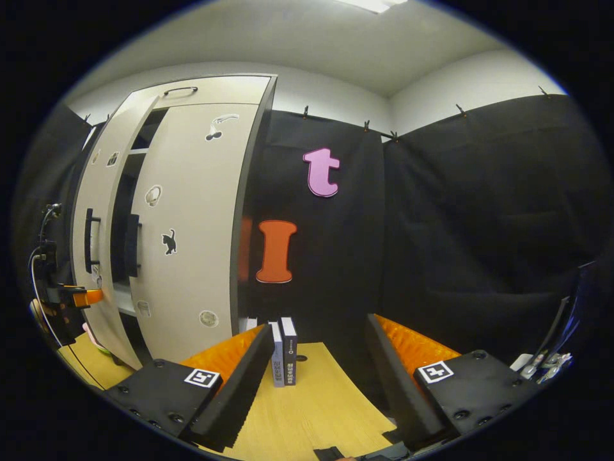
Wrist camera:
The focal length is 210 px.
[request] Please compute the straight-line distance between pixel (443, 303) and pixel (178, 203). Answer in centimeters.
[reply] About 100.0 cm apart.
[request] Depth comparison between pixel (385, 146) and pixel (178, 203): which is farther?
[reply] That's pixel (385, 146).
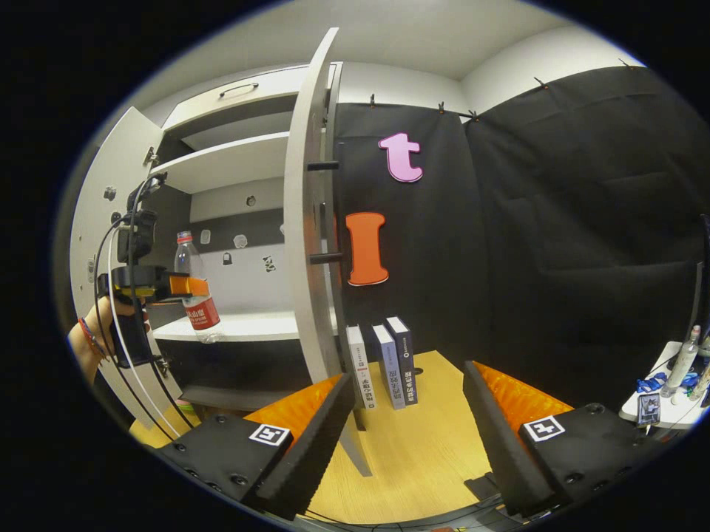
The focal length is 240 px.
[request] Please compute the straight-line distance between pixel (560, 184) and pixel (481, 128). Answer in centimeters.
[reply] About 61.2 cm apart.
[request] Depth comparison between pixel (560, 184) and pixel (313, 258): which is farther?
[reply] That's pixel (560, 184).
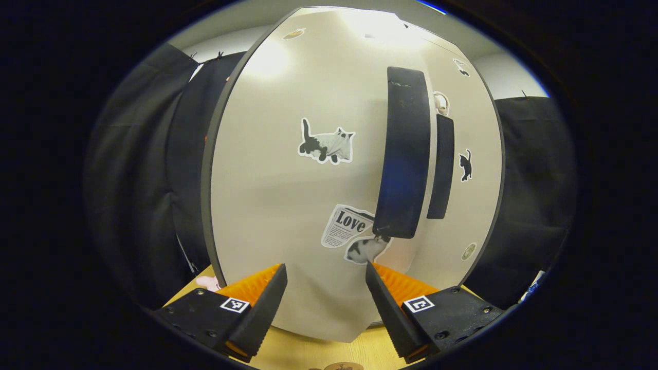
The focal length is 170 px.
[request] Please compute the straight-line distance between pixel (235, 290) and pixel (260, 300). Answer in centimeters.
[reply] About 2.2 cm apart.
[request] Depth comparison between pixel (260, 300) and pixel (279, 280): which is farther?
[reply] That's pixel (279, 280).
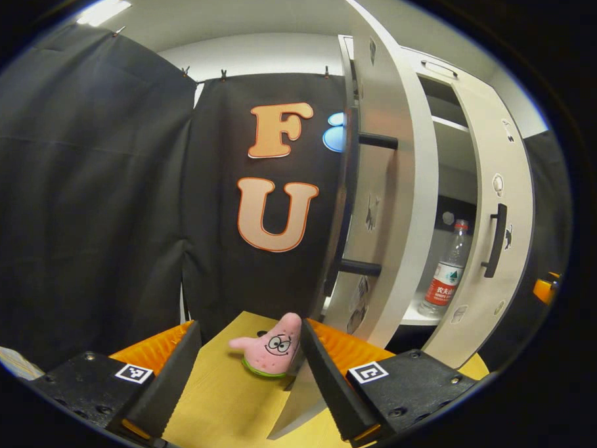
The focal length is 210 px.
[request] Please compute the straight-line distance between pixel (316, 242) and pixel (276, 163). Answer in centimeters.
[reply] About 38.7 cm apart.
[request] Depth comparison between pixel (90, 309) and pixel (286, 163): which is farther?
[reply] That's pixel (286, 163).
